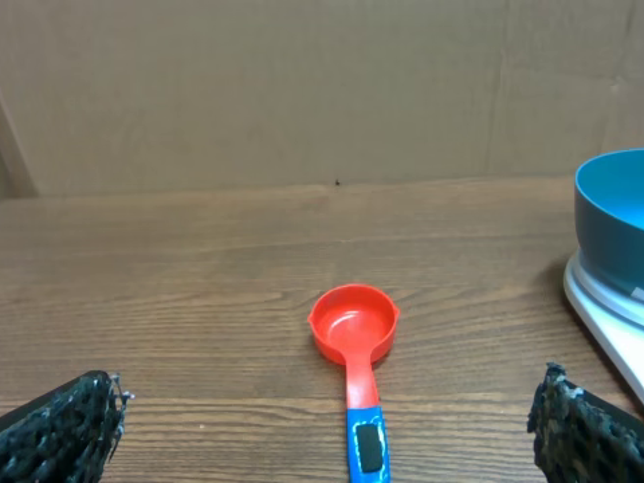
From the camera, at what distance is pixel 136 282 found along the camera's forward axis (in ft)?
1.440

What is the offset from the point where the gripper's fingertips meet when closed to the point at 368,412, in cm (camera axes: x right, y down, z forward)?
(2.7, 7.0, 16.8)

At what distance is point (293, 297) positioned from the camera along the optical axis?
0.397 m

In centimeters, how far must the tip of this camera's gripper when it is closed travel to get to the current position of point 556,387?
4.8

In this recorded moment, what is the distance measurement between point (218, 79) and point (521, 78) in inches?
14.98

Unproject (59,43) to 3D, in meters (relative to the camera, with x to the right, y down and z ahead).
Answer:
(-0.329, -0.249, 0.549)

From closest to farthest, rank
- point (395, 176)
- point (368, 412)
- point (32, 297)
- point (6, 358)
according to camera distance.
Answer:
point (368, 412)
point (6, 358)
point (32, 297)
point (395, 176)

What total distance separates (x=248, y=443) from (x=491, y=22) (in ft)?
1.679

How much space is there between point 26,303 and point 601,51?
27.17 inches

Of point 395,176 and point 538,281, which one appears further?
point 395,176

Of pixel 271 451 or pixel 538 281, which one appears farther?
pixel 538 281

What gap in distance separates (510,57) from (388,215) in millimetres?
244

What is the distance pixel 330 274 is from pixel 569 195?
324 mm

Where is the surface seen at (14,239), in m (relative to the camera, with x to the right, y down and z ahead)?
(-0.384, -0.003, 0.547)

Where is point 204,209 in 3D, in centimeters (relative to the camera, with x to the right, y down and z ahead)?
(-15.3, -4.1, 57.4)

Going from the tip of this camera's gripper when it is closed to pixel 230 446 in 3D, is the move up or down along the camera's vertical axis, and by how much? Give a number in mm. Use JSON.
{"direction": "down", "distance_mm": 93}

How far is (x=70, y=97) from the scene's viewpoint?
1.912 ft

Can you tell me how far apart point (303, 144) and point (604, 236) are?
395 mm

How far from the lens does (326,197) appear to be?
573 mm

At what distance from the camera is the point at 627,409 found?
10.51 inches

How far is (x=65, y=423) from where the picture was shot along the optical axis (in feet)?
0.259

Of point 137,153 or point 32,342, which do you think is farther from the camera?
point 137,153

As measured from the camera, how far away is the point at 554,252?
0.422 metres

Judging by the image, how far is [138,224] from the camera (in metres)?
0.551

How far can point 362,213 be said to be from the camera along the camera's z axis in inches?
20.72

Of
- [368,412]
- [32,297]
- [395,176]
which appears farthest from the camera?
[395,176]

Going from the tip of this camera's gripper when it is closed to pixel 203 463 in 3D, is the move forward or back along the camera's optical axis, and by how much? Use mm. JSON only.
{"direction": "forward", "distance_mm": 168}
